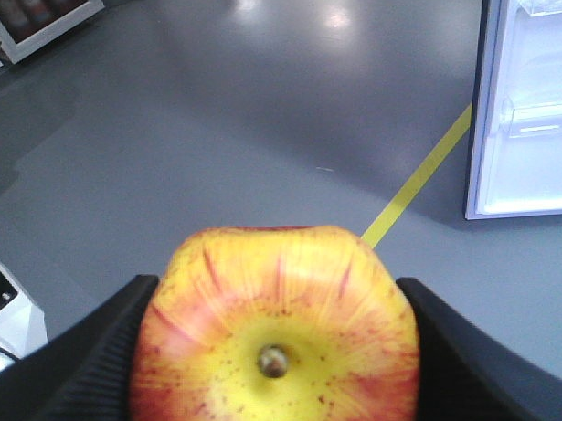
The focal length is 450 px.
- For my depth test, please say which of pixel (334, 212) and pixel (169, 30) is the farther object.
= pixel (169, 30)
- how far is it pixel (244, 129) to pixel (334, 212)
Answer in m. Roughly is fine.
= 0.7
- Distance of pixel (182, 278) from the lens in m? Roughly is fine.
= 0.1
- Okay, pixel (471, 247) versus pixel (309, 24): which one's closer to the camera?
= pixel (471, 247)
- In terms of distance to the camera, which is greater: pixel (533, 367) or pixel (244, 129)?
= pixel (244, 129)
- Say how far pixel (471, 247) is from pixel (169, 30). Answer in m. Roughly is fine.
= 2.3
